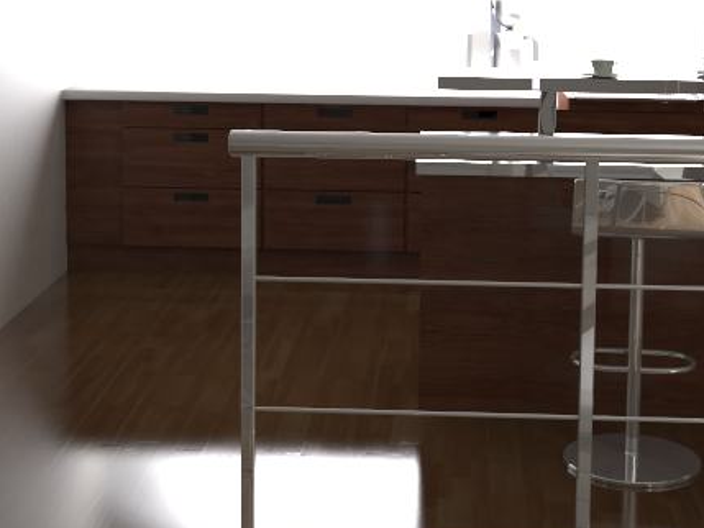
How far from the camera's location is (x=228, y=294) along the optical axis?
5982 millimetres

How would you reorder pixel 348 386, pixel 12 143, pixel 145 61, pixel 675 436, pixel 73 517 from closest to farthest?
pixel 73 517
pixel 675 436
pixel 348 386
pixel 12 143
pixel 145 61

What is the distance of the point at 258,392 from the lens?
4754 millimetres

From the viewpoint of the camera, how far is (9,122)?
543cm

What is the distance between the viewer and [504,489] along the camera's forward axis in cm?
397

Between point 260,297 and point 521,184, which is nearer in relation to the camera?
point 521,184

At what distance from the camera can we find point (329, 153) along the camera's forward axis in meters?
3.14

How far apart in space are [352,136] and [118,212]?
331 centimetres

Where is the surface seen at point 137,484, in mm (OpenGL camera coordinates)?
(-577, -585, -3994)

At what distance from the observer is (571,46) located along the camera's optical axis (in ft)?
21.6

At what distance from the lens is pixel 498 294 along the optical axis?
4.50 m

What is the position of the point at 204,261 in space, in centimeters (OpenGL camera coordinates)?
(-64, 2, -632)

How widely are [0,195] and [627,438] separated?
254 centimetres

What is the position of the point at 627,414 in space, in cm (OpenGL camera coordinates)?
(78, -42, -413)

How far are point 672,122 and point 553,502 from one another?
8.51 feet

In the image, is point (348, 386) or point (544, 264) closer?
point (544, 264)

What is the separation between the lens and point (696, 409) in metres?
4.53

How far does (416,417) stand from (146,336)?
1.29 metres

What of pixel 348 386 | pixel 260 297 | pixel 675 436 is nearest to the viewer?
pixel 675 436

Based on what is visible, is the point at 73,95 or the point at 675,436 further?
the point at 73,95

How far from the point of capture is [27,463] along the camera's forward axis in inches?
163

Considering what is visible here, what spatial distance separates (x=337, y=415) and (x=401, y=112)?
191 cm

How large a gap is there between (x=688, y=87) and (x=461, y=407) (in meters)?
1.23
